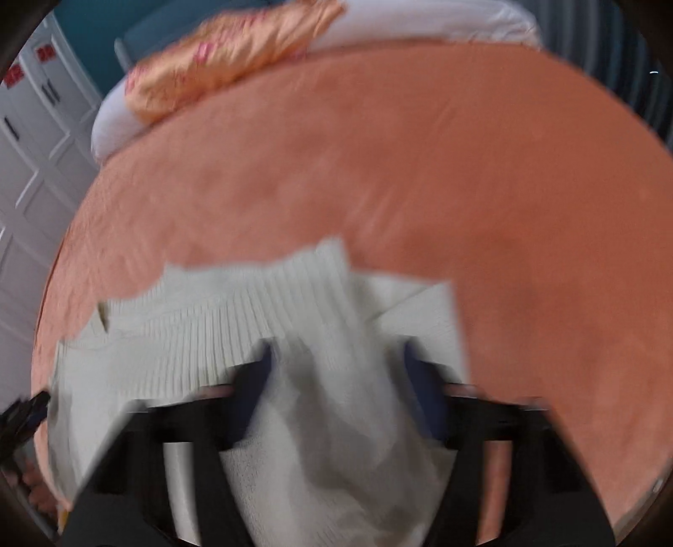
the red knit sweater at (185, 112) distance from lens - Red knit sweater not visible
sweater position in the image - (295, 337)
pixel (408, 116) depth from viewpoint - 26.4cm
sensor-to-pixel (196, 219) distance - 26.2cm
